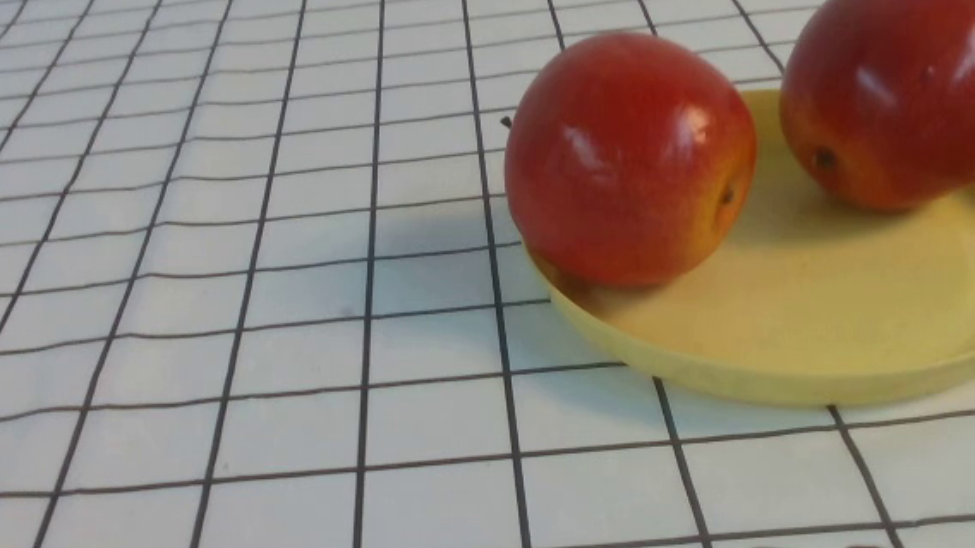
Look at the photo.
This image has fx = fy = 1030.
Question: How much is the width of the apple at 632,158? No need to be exact. Reply in plain English.
Answer: The real width of the apple at 632,158 is roughly 8 cm.

Question: What distance is the apple at 632,158 from the camera at? No need to be exact. Reply in plain English.
Answer: The camera sees the apple at 632,158 at a depth of 32 cm.

Question: From this vantage point, how far off is the yellow plate at 804,316? No need to be exact. Reply in plain English.
Answer: The camera sees the yellow plate at 804,316 at a depth of 35 cm.

